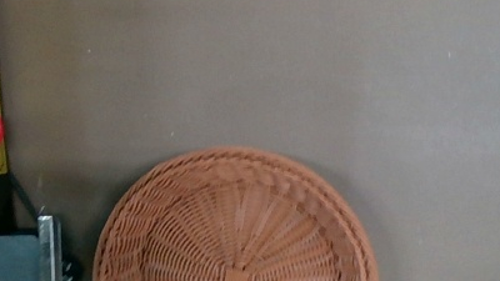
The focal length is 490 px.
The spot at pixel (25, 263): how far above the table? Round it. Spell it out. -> two inches
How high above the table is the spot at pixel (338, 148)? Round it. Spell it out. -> zero inches
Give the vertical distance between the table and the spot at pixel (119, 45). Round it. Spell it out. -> zero inches
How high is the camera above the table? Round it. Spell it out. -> twenty inches
